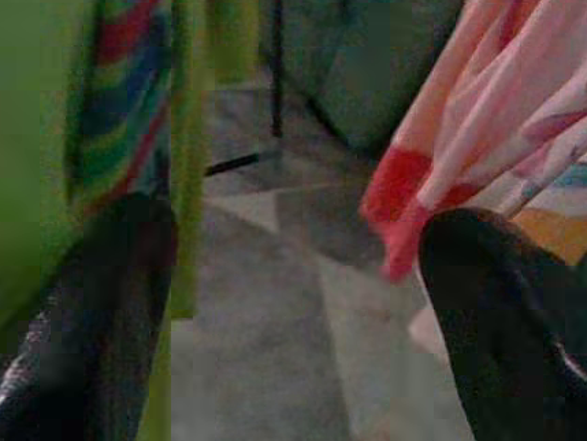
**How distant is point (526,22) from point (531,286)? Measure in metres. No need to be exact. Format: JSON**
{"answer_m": 0.50}

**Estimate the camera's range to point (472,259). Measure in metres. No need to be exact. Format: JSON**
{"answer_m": 0.09}

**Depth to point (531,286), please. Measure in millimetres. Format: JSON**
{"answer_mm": 72}

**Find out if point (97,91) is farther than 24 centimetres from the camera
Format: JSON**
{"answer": false}

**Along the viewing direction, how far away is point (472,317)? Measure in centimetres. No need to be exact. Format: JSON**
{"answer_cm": 9}

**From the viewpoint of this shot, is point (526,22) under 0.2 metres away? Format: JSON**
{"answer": false}

